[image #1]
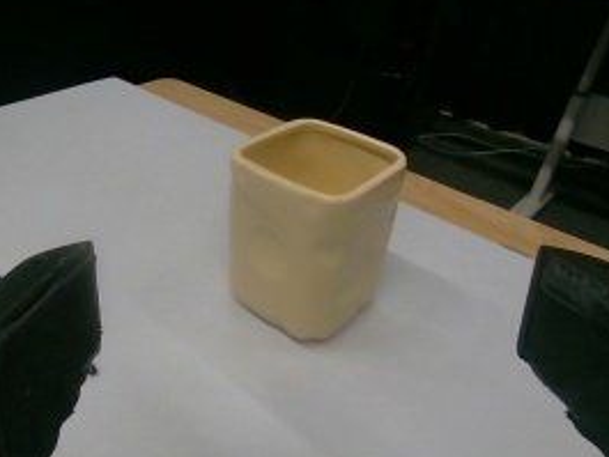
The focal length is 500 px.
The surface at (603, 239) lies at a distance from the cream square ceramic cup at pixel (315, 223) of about 1.672 m.
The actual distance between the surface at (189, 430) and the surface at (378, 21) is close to 1.492 m.
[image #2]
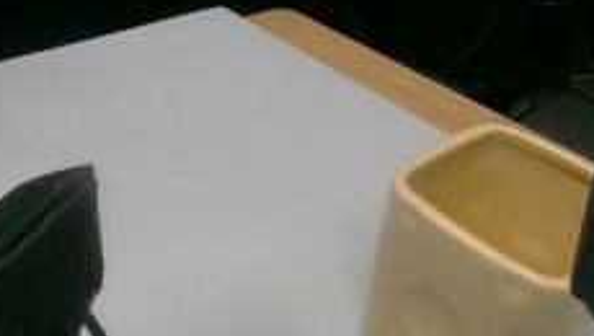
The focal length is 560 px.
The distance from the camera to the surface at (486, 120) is 0.524 m.
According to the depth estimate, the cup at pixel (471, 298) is 0.209 m from the camera.
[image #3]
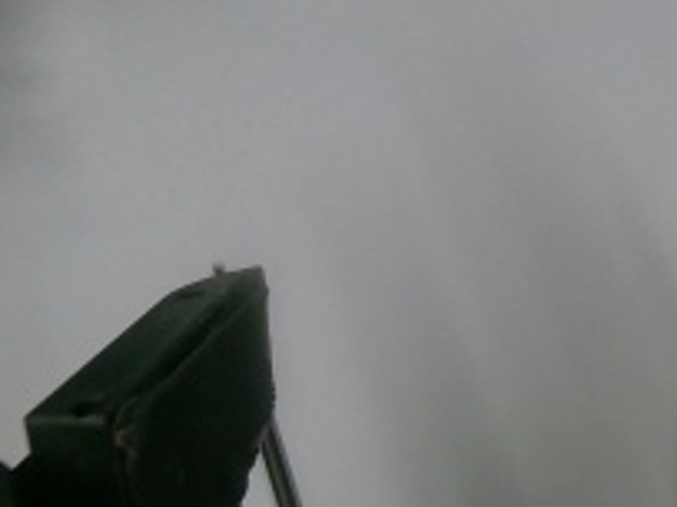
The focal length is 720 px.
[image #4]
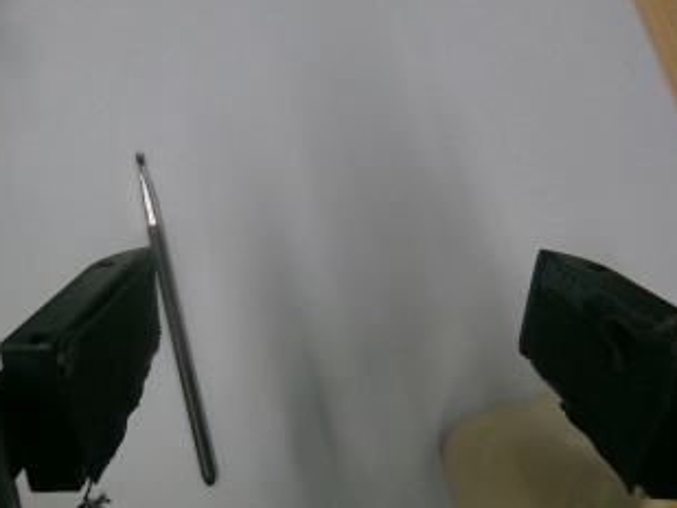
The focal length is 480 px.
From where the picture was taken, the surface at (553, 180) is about 0.270 m away.
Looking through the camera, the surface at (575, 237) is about 0.266 m away.
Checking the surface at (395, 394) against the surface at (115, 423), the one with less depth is the surface at (115, 423).
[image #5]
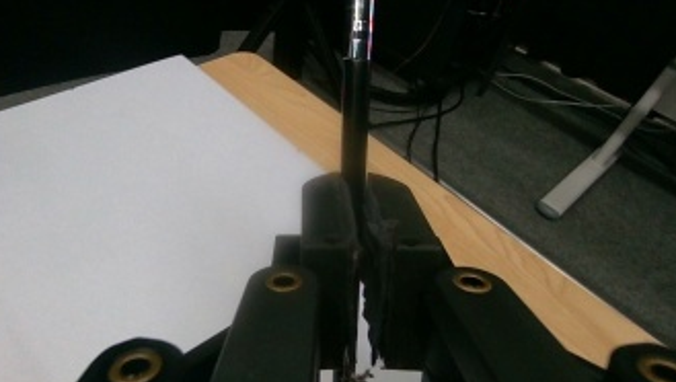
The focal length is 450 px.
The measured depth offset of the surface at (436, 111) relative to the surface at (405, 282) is 1.607 m.
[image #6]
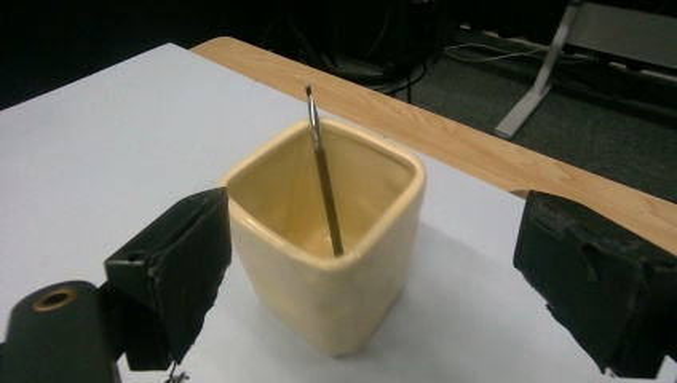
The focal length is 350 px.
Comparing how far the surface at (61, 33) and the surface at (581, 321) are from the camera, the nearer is the surface at (581, 321).
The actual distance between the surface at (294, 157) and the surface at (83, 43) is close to 0.922 m.
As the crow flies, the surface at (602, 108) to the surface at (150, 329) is 1.887 m.
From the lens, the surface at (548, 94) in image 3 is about 0.305 m away.
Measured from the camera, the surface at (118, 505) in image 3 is 0.068 m away.
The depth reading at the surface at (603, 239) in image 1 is 1.651 m.
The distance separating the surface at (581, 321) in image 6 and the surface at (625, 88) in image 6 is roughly 1.957 m.
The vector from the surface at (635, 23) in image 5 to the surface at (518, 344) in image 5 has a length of 2.054 m.
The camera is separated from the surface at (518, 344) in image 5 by 0.059 m.
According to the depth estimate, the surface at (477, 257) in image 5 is 0.395 m from the camera.
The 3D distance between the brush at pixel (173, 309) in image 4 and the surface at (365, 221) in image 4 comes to 0.100 m.
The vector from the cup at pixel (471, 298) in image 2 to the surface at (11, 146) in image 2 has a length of 0.352 m.
